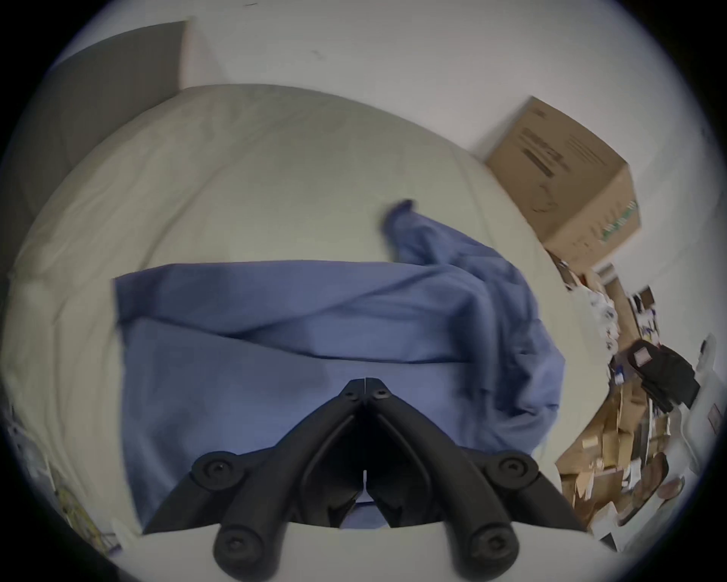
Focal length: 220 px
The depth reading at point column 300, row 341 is 16.6 centimetres.
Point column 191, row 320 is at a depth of 13.8 centimetres.
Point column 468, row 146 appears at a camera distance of 84.7 centimetres.
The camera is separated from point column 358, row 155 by 36.9 centimetres.
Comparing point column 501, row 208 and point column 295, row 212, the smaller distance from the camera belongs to point column 295, row 212.
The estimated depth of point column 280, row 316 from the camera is 16.2 centimetres.
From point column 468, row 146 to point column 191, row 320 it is 123.8 centimetres.
